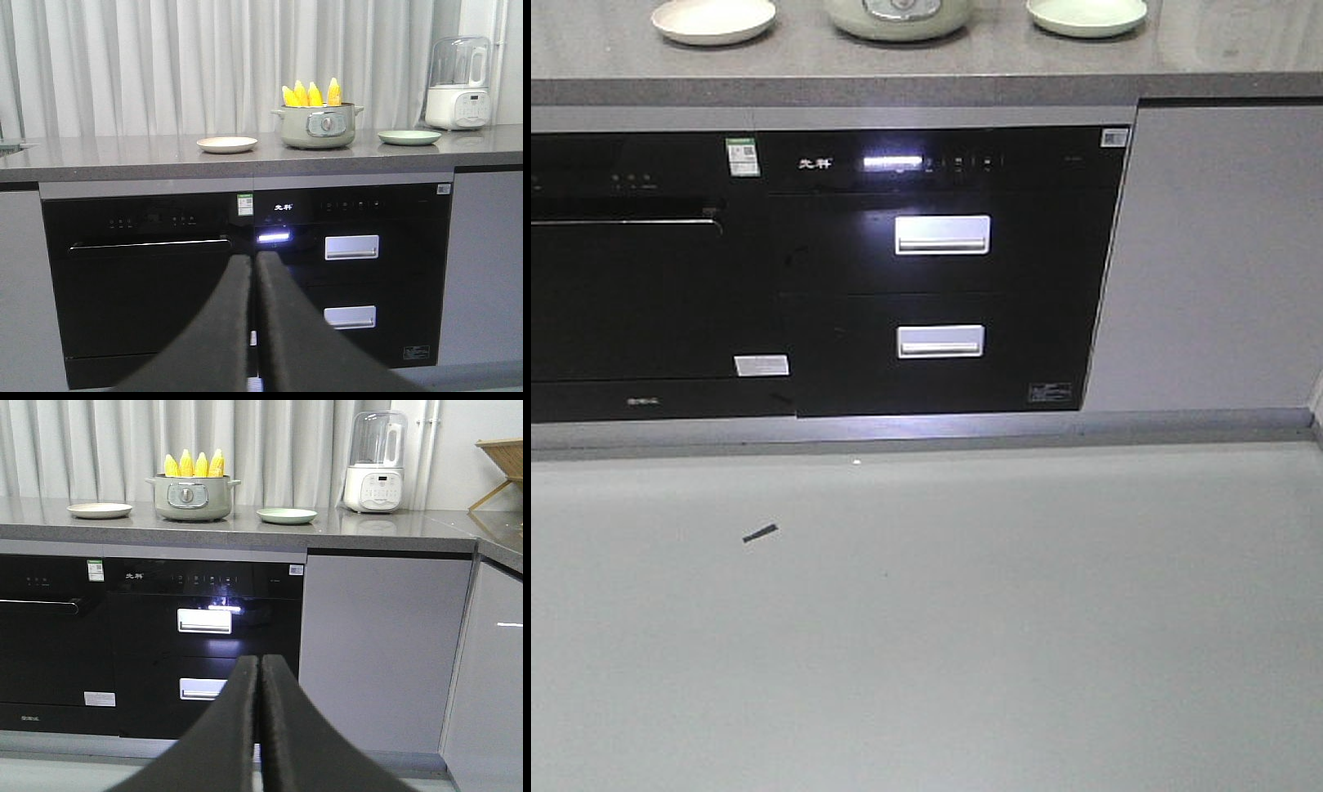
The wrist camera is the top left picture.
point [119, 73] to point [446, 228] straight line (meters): 1.33
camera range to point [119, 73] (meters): 1.65
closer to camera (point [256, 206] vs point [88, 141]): point [256, 206]
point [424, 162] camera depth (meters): 1.14
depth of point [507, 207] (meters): 1.20
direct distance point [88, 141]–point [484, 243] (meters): 1.40
